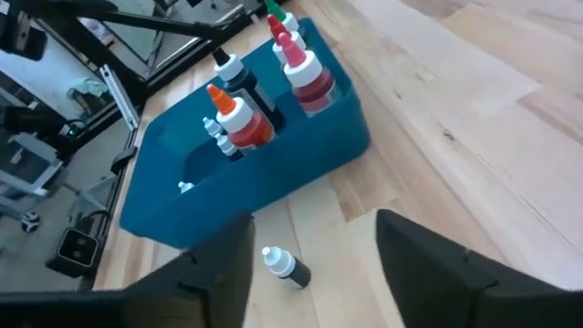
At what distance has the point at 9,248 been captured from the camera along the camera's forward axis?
2867mm

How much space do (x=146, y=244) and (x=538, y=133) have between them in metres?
0.392

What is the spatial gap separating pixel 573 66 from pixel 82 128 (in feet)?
2.942

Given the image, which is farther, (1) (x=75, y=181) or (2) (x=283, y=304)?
(1) (x=75, y=181)

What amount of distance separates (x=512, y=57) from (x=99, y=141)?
0.763 meters

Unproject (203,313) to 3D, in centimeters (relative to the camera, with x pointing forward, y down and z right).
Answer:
(5.9, 2.7, -1.6)

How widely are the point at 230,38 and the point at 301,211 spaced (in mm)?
513

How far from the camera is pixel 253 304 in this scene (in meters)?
0.255

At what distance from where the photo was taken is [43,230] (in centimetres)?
271.4

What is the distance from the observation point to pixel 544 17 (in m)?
0.282

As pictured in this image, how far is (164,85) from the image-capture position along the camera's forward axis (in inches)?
28.30

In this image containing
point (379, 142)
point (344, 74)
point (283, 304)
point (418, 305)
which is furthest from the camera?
point (379, 142)

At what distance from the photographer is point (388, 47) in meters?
0.372

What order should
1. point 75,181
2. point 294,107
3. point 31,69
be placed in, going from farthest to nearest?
1. point 31,69
2. point 75,181
3. point 294,107

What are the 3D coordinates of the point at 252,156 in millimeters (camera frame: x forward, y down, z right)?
(262, -6, -31)

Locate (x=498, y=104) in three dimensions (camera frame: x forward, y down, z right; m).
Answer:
(0.252, -0.045, 0.159)

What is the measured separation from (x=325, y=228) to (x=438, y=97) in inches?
5.96

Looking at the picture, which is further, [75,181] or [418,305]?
[75,181]

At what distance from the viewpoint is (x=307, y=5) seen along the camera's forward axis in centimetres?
57.5

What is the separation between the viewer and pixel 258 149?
0.259 meters

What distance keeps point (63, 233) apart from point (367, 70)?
41.1cm

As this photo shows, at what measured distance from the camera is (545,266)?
176mm

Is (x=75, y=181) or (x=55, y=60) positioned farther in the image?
(x=55, y=60)
